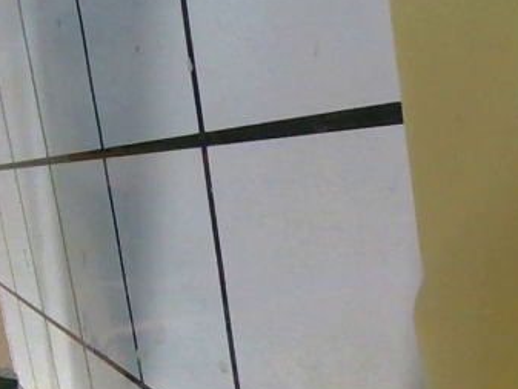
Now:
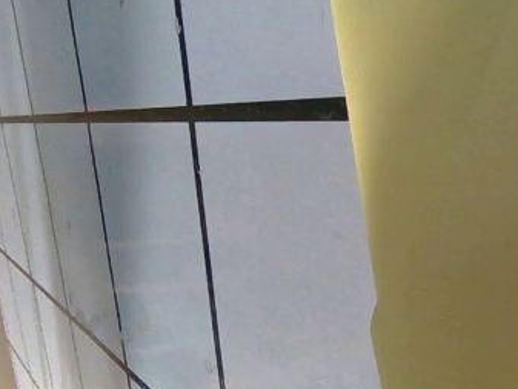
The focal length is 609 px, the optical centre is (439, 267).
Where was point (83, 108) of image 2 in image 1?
[99, 146]
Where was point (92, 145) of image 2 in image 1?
[109, 178]
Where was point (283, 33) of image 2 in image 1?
[283, 63]
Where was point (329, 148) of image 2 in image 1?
[326, 155]
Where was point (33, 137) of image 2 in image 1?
[47, 178]
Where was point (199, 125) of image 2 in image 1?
[211, 149]
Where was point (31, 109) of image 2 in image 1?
[46, 152]
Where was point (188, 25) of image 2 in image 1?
[200, 61]
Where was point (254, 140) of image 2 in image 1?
[261, 156]
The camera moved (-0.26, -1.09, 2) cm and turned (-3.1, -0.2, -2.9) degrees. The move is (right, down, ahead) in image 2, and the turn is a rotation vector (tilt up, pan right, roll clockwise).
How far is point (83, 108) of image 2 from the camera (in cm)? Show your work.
Match in image 1: (99, 146)
Lens distortion: small
Corrected for the turn = (99, 146) rotated by (3.1, 0.2, 2.9) degrees = (105, 94)
Parallax in x = 105 - 83 = 22 px
Pixels from centre = 105 - 439 = -334 px
Depth = (focal length * move right - pixels from centre * move ahead) / parallax = (609 * (-0.26) - (-334) * 2) / 22 = (-158.34 - (-668)) / 22 = 509.66 / 22 = 23.2 cm
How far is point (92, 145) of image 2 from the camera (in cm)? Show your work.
Match in image 1: (109, 178)
Lens distortion: small
Corrected for the turn = (109, 178) rotated by (3.1, 0.2, 2.9) degrees = (114, 128)
Parallax in x = 114 - 92 = 22 px
Pixels from centre = 114 - 439 = -325 px
Depth = (focal length * move right - pixels from centre * move ahead) / parallax = (609 * (-0.26) - (-325) * 2) / 22 = (-158.34 - (-650)) / 22 = 491.66 / 22 = 22.3 cm
